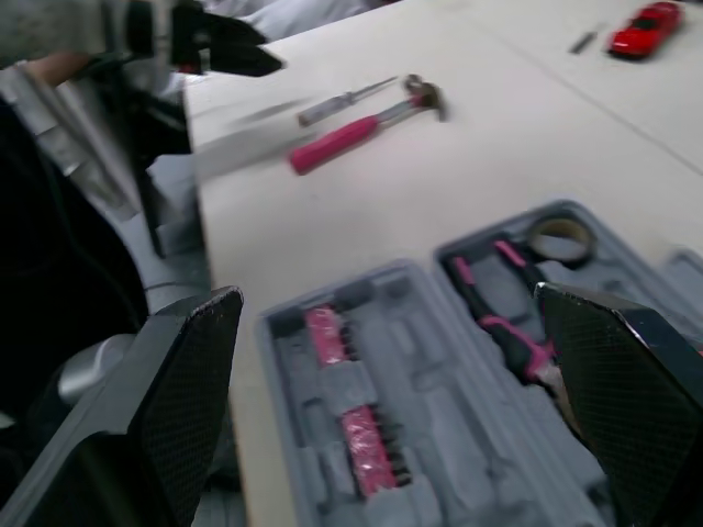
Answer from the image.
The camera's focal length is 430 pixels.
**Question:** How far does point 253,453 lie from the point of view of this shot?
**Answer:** Depth: 25.4 cm.

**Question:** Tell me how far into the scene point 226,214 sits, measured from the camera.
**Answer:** Its depth is about 41.2 cm.

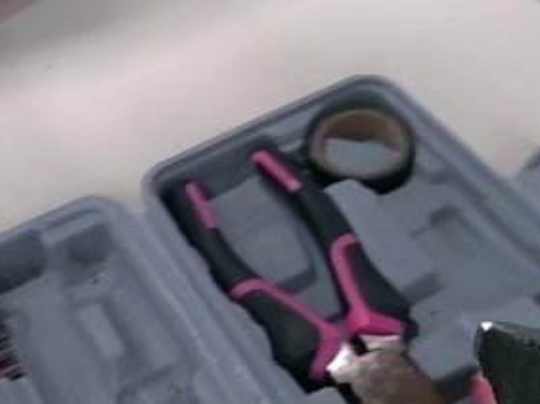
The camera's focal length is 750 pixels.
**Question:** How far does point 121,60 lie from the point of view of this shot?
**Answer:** Depth: 38.3 cm.

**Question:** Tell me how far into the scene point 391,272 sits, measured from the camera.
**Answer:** Its depth is about 27.7 cm.

